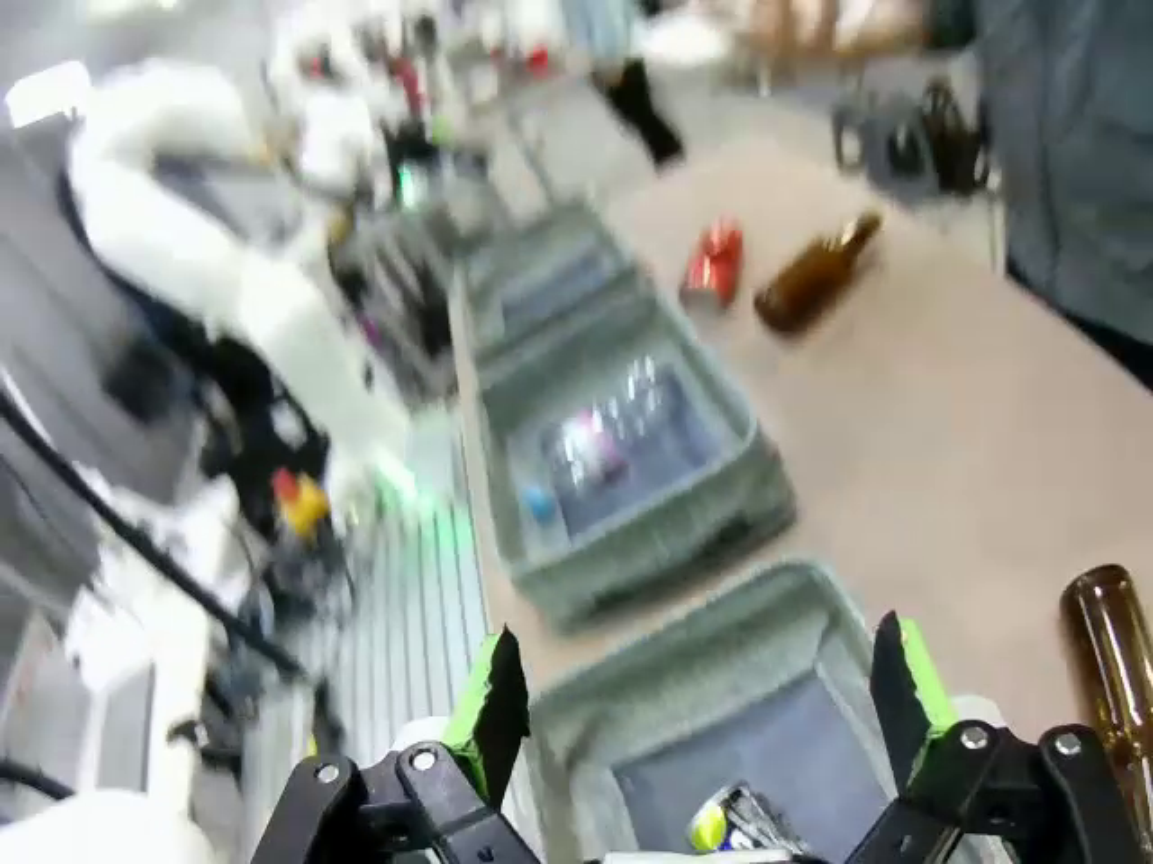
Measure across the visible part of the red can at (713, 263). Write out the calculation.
Real size ≈ 5.8 cm
Edge pixels: (690, 256), (740, 271)
Size in the image = √((740 - 690)² + (271 - 256)²) = 52 px
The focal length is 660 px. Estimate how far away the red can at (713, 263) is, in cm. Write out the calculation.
Distance = focal length × real size / size in the image = 660 × 5.8 / 52 = 73.6 cm
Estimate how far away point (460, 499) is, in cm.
94.5
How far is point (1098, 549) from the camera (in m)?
0.334
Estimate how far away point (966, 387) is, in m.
0.474
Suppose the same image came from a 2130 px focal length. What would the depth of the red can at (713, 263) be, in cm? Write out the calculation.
Distance = focal length × real size / size in the image = 2130 × 5.8 / 52 = 237.6 cm
